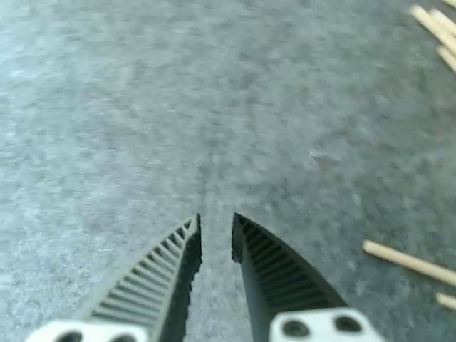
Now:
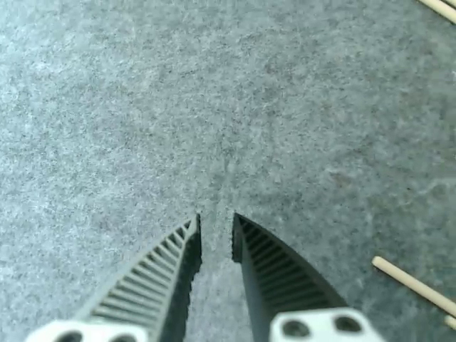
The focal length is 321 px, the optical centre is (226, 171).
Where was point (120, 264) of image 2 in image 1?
[116, 264]
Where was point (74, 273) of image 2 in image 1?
[71, 276]
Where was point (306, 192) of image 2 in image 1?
[292, 178]
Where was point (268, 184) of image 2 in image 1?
[254, 173]
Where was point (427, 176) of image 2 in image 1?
[411, 152]
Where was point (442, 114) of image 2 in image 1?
[420, 87]
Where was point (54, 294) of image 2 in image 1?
[53, 298]
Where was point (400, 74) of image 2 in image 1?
[375, 49]
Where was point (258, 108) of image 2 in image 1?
[237, 97]
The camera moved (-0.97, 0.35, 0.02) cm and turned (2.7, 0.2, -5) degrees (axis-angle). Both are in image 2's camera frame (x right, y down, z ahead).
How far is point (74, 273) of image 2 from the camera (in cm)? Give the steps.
Match in image 1: (71, 276)
Lens distortion: small
With the camera's turn undone = (71, 276) rotated by (-2.7, -0.2, 5) degrees = (58, 279)
Disparity in x = 58 − 74 = -16 px
Pixels from centre = 58 − 226 = -168 px
Depth = (focal length × move right − pixels from centre × move ahead) ÷ disparity = (321 × (-0.97) − (-168) × 0.02) ÷ (-16) = (-311.37 − (-3.36)) ÷ (-16) = -308.01 ÷ (-16) = 19.3 cm
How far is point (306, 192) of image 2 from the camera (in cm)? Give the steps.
Match in image 1: (292, 178)
Lens distortion: small
With the camera's turn undone = (292, 178) rotated by (-2.7, -0.2, 5) degrees = (289, 199)
Disparity in x = 289 − 306 = -17 px
Pixels from centre = 289 − 226 = 63 px
Depth = (focal length × move right − pixels from centre × move ahead) ÷ disparity = (321 × (-0.97) − 63 × 0.02) ÷ (-17) = (-311.37 − 1.26) ÷ (-17) = -312.63 ÷ (-17) = 18.4 cm
